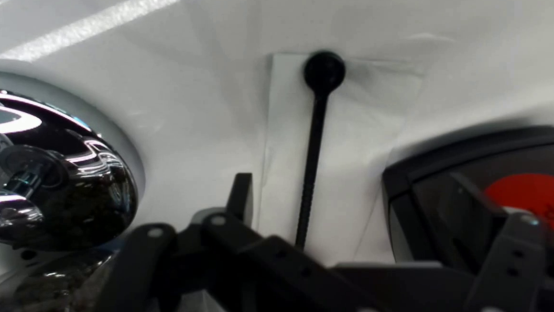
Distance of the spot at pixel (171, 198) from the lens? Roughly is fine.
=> Approximately 237 mm.
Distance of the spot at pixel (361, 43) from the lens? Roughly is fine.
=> Approximately 174 mm.
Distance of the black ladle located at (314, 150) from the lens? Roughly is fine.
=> Approximately 209 mm.
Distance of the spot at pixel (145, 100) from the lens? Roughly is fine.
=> Approximately 189 mm.
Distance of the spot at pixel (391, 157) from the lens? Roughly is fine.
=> Approximately 223 mm.
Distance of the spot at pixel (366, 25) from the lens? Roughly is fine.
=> Approximately 168 mm.
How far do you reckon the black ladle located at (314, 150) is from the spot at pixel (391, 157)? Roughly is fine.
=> Looks like 52 mm.
